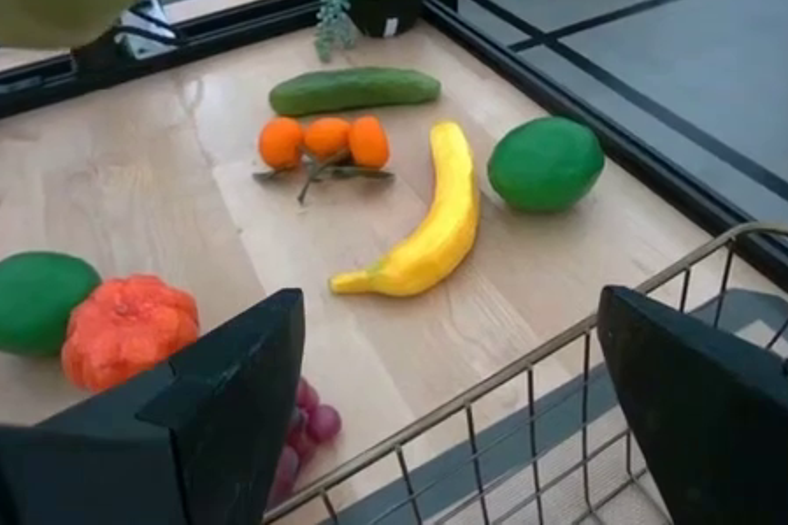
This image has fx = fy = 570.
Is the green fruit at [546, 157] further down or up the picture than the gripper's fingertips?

up

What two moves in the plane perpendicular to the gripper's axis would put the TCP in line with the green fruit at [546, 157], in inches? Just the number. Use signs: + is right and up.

(3.7, -1.9)

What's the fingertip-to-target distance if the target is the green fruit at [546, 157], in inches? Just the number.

12.0

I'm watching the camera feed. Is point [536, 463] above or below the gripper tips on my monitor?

below

